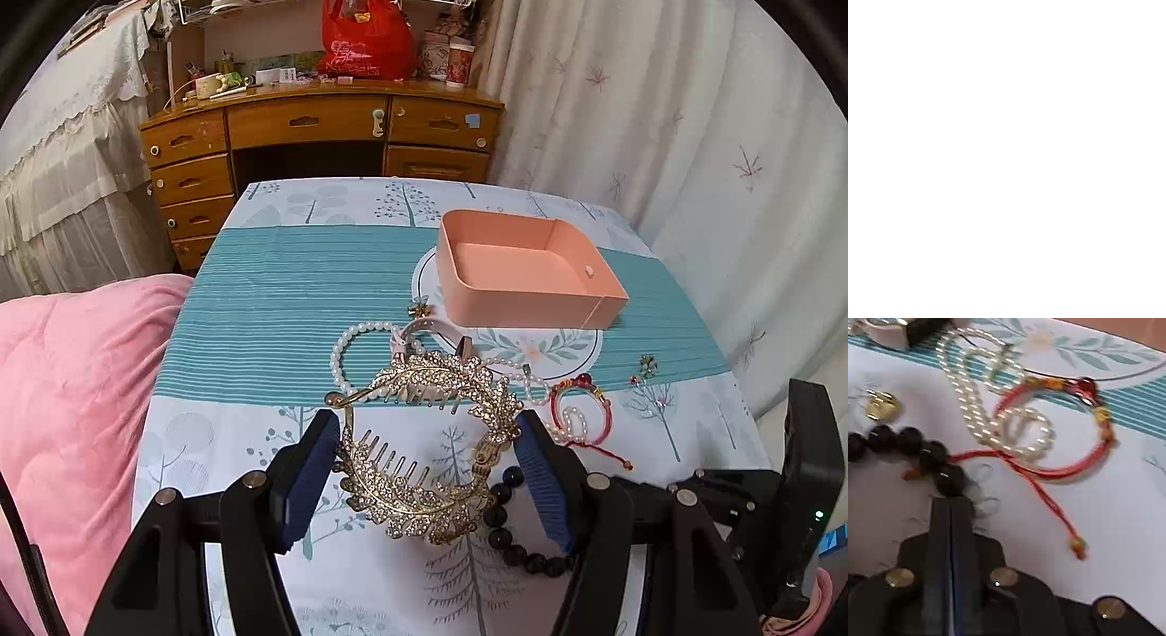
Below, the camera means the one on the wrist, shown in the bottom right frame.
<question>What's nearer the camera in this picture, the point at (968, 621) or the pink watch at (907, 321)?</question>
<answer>The point at (968, 621) is nearer the lens.</answer>
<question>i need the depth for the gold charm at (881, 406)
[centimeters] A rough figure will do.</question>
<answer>19 cm from the camera.</answer>
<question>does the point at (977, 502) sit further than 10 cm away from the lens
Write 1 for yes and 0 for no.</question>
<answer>1</answer>
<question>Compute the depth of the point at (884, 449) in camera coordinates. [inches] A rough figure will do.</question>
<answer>Approximately 7 in.</answer>
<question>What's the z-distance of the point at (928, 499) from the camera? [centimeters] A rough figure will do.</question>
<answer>Looks like 16 cm.</answer>
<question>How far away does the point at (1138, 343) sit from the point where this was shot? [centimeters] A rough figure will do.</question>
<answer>Maybe 21 cm.</answer>
